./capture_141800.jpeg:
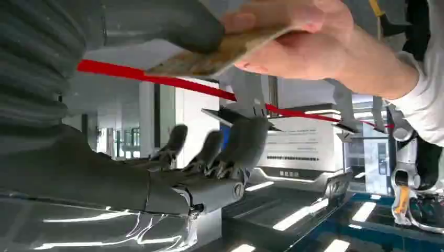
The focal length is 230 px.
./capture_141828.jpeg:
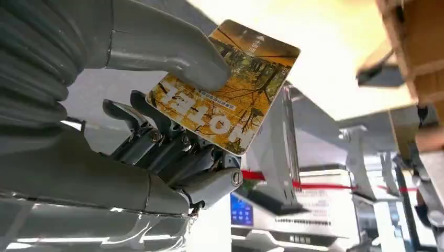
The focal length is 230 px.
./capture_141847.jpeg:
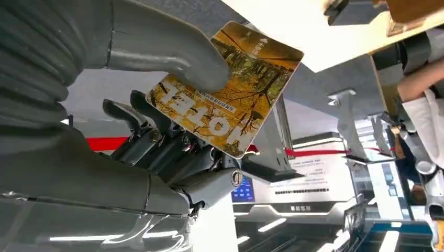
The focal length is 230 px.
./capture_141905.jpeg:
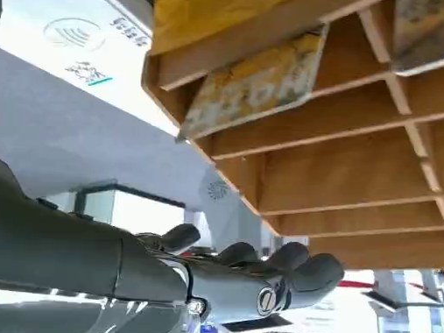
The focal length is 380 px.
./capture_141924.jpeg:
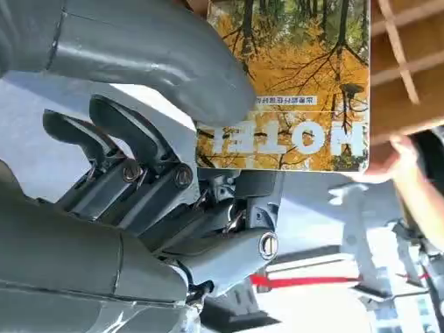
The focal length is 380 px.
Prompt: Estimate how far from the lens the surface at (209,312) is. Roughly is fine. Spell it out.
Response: four feet

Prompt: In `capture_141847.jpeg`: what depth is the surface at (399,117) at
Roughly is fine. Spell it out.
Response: five feet

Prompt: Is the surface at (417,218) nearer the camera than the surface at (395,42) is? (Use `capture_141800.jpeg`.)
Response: yes

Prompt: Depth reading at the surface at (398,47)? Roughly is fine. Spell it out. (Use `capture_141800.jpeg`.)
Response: eight feet

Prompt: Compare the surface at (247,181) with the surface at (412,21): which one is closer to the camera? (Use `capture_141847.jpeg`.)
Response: the surface at (412,21)

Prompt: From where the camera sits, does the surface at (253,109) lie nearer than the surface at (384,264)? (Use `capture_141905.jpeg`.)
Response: yes

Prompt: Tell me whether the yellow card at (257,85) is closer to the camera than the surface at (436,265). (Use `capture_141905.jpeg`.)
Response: yes

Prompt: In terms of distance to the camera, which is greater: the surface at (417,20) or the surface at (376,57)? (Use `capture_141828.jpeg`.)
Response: the surface at (376,57)

